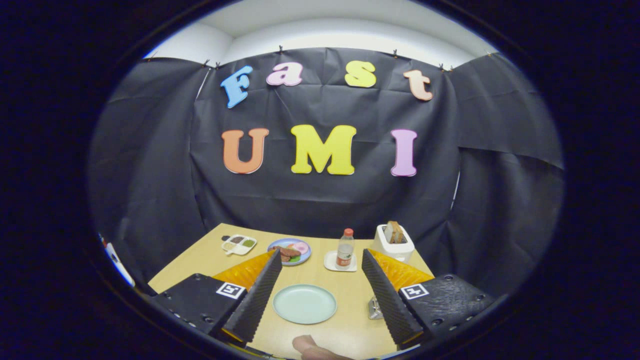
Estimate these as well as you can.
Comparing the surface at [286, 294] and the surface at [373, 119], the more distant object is the surface at [373, 119].
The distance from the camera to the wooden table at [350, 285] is 471 millimeters.
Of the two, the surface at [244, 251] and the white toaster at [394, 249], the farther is the surface at [244, 251].
